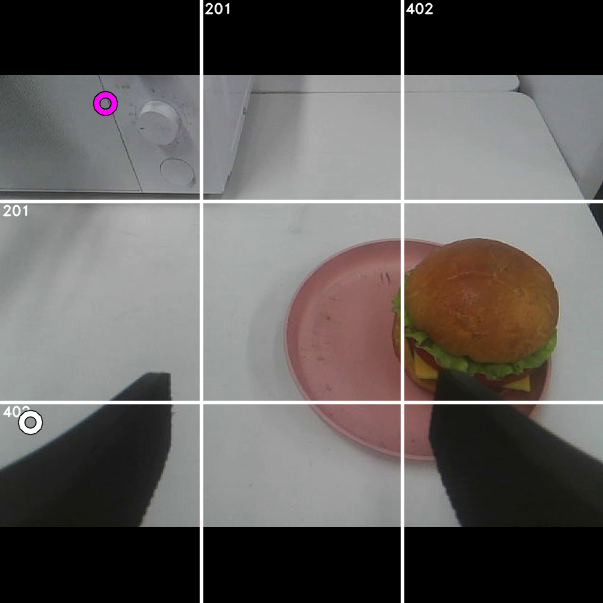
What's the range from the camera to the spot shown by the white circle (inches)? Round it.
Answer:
15 in.
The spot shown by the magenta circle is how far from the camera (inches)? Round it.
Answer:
17 in.
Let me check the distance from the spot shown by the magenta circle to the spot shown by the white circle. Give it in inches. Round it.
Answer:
11 in.
